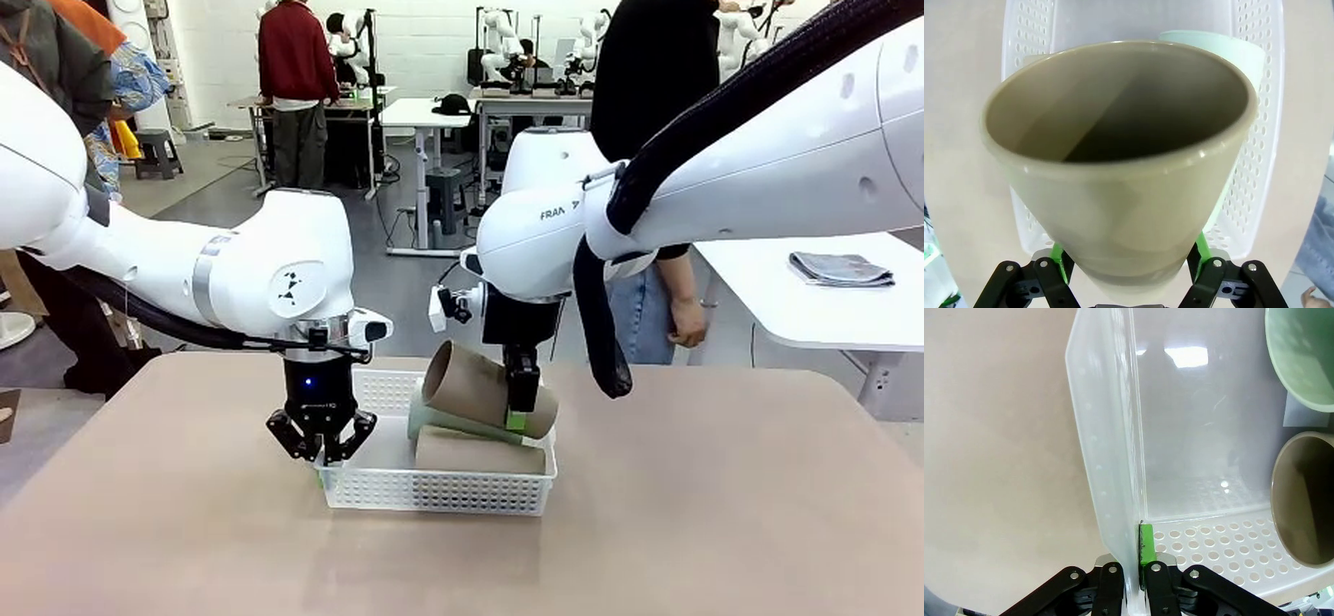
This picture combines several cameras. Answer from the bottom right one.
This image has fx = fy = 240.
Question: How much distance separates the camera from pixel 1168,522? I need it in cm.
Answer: approximately 19.8cm

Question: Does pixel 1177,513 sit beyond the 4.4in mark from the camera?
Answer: yes

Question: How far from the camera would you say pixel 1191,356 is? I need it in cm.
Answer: approximately 14.1cm

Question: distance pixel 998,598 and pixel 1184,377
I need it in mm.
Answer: approximately 347mm

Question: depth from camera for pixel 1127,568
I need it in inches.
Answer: approximately 3.9in

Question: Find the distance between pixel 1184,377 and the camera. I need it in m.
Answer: approximately 0.147m

